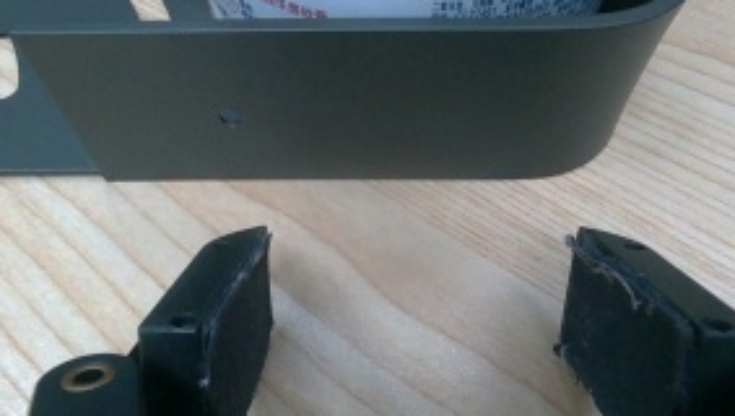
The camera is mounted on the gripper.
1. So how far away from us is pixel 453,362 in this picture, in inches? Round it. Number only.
4
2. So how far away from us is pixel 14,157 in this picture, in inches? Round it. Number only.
5
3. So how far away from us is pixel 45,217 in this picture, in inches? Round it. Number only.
5
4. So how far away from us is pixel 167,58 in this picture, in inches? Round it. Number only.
4
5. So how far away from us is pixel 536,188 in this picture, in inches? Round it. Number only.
5
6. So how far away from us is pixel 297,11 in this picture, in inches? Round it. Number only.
4
